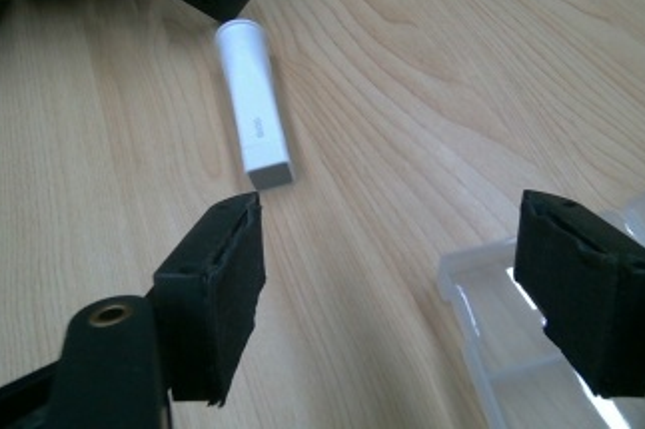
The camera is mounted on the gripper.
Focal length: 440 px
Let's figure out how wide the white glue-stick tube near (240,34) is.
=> 2 cm
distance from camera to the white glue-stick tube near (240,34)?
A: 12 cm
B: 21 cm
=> B
